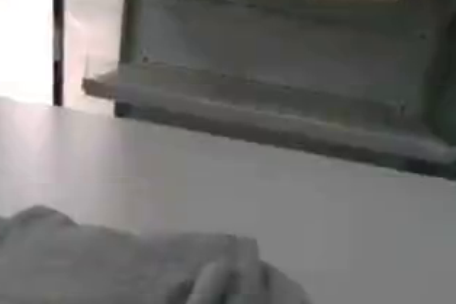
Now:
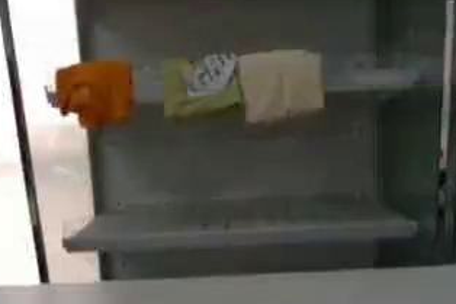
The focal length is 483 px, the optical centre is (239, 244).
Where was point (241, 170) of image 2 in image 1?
[284, 53]
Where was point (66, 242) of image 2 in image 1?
[85, 83]
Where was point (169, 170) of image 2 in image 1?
[207, 34]
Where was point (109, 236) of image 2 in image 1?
[131, 88]
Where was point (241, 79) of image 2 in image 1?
out of view
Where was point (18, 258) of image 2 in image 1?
[27, 95]
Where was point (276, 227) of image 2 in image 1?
[310, 120]
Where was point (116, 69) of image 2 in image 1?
out of view
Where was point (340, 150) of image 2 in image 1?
[395, 56]
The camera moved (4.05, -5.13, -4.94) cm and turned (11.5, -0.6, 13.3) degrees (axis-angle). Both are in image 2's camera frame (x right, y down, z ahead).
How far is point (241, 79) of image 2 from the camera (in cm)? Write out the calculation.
Same point in image 1: out of view, so can't triangulate
Depth by eye: about 112.7 cm
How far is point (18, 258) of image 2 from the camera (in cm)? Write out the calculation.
Same point in image 1: (27, 95)
Lens distortion: small
Without the rotation = (27, 95) rotated by (-11.5, 0.6, -13.3) degrees = (23, 245)
Shift in y = 245 - 258 = -13 px
Pixels from centre = 245 - 244 = 1 px
Depth = (focal length * move down - pixels from centre * move ahead) / shift = (483 * (-5.13) - 1 * (-4.94)) / (-13) = (-2477.79 - (-4.94)) / (-13) = -2472.85 / (-13) = 190.2 cm
